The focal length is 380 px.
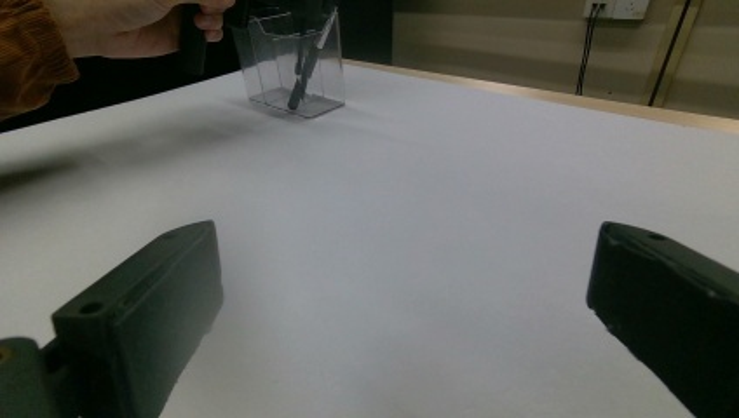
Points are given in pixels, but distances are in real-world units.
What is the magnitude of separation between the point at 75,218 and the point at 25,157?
177 mm

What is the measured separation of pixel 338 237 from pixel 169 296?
0.579 feet

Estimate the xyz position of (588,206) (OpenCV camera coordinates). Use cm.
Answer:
(14.7, -0.1, 25.2)

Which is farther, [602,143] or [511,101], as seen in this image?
[511,101]

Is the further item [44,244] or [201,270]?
[44,244]

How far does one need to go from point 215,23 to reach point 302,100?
109 mm

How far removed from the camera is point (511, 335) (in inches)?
6.85

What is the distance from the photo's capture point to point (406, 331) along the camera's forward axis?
18.0cm

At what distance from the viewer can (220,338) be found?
18.4 cm

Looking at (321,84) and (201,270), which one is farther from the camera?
(321,84)

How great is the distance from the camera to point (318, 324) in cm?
18.7

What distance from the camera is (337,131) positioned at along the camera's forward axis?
38.3 cm

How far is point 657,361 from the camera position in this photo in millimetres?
73

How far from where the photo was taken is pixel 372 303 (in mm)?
196

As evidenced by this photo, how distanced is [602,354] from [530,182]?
0.480 feet

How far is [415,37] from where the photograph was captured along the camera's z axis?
1645 mm

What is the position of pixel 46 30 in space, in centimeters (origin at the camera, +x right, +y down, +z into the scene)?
(-24.2, -13.3, 28.2)
